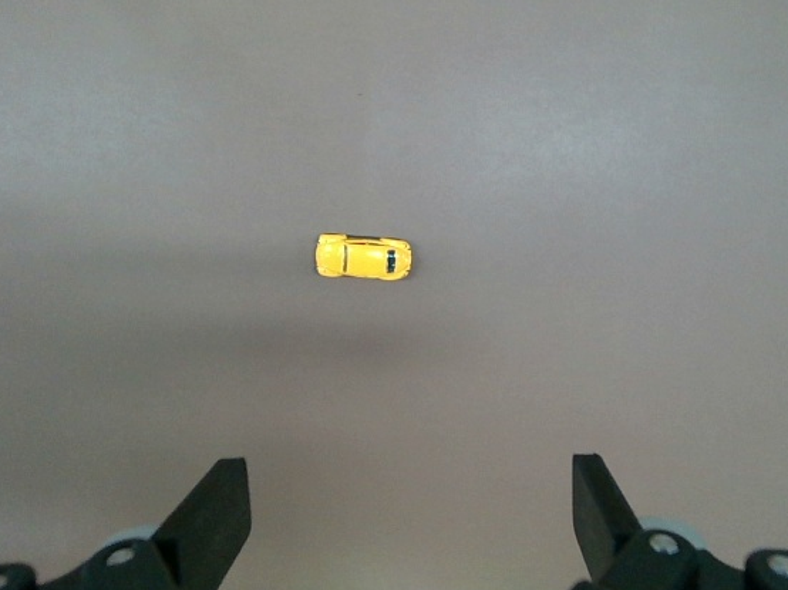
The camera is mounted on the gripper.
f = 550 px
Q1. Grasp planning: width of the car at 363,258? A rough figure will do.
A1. 4 cm

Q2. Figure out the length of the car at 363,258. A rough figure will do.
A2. 10 cm

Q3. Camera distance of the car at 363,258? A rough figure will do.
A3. 58 cm

